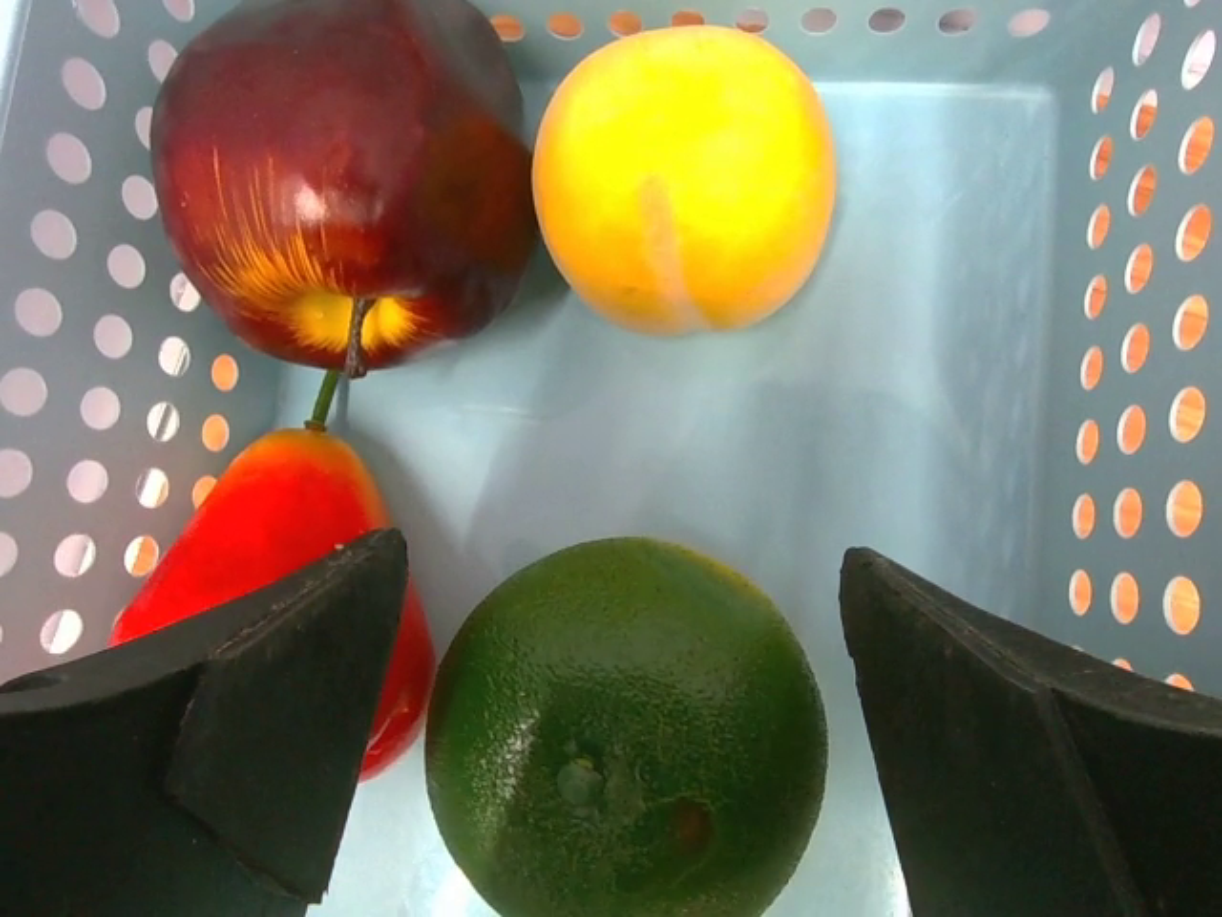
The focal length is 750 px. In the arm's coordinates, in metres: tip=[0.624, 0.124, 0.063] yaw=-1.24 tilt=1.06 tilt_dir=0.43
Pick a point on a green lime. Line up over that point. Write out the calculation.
Green lime: pixel (629, 725)
Spot straight below the gripper: (618, 558)
Gap right in the picture ≈ 0.008 m
Gap up in the picture ≈ -0.027 m
Picture right, in the arm's axes = (cos(yaw), sin(yaw)) = (cos(-1.24), sin(-1.24)) = (0.325, -0.946)
Picture up, in the arm's axes = (-sin(yaw), cos(yaw)) = (0.946, 0.325)
Move = gap right × picture right + gap up × picture up = 0.008 × (0.325, -0.946) + (-0.027) × (0.946, 0.325) = (-0.023, -0.016) m
Target = tip + move = (0.624, 0.124) + (-0.023, -0.016) = (0.601, 0.108) m
Distance to move = √((-0.023)² + (-0.016)²) = 0.028 m
Lined up before moving (within 0.02 m)? 0.028 ≥ 0.02, so no
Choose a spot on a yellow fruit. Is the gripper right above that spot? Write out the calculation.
Yellow fruit: pixel (684, 172)
Spot straight below the gripper: (618, 558)
Gap right in the picture ≈ 0.015 m
Gap up in the picture ≈ 0.063 m
Picture right, in the arm's axes = (cos(yaw), sin(yaw)) = (cos(-1.24), sin(-1.24)) = (0.325, -0.946)
Picture up, in the arm's axes = (-sin(yaw), cos(yaw)) = (0.946, 0.325)
Move = gap right × picture right + gap up × picture up = 0.015 × (0.325, -0.946) + 0.063 × (0.946, 0.325) = (0.064, 0.006) m
Target = tip + move = (0.624, 0.124) + (0.064, 0.006) = (0.688, 0.130) m
Distance to move = √(0.064² + 0.006²) = 0.064 m
Lined up (within 0.02 m)? 0.064 ≥ 0.02, so no
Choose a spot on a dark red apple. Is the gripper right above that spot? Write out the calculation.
Dark red apple: pixel (346, 182)
Spot straight below the gripper: (618, 558)
Gap right in the picture ≈ -0.041 m
Gap up in the picture ≈ 0.060 m
Picture right, in the arm's axes = (cos(yaw), sin(yaw)) = (cos(-1.24), sin(-1.24)) = (0.325, -0.946)
Picture up, in the arm's axes = (-sin(yaw), cos(yaw)) = (0.946, 0.325)
Move = gap right × picture right + gap up × picture up = -0.041 × (0.325, -0.946) + 0.060 × (0.946, 0.325) = (0.043, 0.058) m
Target = tip + move = (0.624, 0.124) + (0.043, 0.058) = (0.667, 0.182) m
Distance to move = √(0.043² + 0.058²) = 0.072 m
Lined up (within 0.02 m)? 0.072 ≥ 0.02, so no
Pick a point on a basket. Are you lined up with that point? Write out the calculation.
Basket: pixel (1148, 384)
Spot straight below the gripper: (618, 558)
Gap right in the picture ≈ 0.094 m
Gap up in the picture ≈ 0.030 m
Picture right, in the arm's axes = (cos(yaw), sin(yaw)) = (cos(-1.24), sin(-1.24)) = (0.325, -0.946)
Picture up, in the arm's axes = (-sin(yaw), cos(yaw)) = (0.946, 0.325)
Move = gap right × picture right + gap up × picture up = 0.094 × (0.325, -0.946) + 0.030 × (0.946, 0.325) = (0.059, -0.079) m
Target = tip + move = (0.624, 0.124) + (0.059, -0.079) = (0.683, 0.045) m
Distance to move = √(0.059² + (-0.079)²) = 0.099 m
Lined up (within 0.02 m)? 0.099 ≥ 0.02, so no
